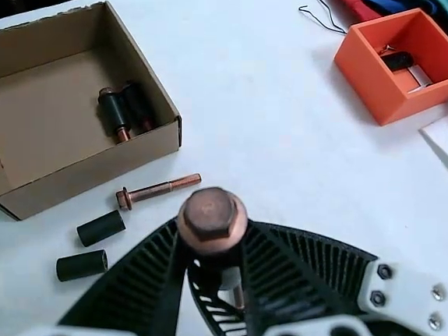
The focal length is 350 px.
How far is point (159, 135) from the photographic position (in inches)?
11.81

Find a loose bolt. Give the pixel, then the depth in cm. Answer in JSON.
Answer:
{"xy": [159, 189], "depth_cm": 30.9}

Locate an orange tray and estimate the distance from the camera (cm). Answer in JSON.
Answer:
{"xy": [369, 79], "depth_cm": 36.9}

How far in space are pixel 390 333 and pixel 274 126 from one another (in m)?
0.26

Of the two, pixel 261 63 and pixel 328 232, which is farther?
pixel 261 63

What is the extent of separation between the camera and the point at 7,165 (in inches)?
12.39

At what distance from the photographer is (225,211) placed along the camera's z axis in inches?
4.43

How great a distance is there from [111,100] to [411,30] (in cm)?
34.7

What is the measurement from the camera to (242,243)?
109mm

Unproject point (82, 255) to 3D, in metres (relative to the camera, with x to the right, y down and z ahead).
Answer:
(-0.109, 0.067, 0.274)

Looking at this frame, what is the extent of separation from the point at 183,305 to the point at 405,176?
24.8 centimetres

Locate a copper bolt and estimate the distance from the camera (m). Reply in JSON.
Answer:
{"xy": [212, 217], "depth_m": 0.112}

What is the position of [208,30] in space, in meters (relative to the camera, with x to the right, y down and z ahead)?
(-0.018, -0.160, 0.412)

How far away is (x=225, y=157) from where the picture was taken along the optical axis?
0.34 metres

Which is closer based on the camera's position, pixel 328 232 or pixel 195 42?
pixel 328 232

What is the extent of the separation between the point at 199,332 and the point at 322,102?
0.26 meters

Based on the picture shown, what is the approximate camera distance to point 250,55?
0.40 meters

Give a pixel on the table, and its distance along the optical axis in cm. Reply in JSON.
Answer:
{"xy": [276, 141], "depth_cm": 35.5}

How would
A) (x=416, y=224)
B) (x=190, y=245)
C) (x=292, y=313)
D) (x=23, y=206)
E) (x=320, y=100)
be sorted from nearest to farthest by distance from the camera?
(x=292, y=313) < (x=190, y=245) < (x=23, y=206) < (x=416, y=224) < (x=320, y=100)

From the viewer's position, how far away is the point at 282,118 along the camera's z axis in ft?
1.21

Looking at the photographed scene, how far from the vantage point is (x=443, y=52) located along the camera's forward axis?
0.39 m
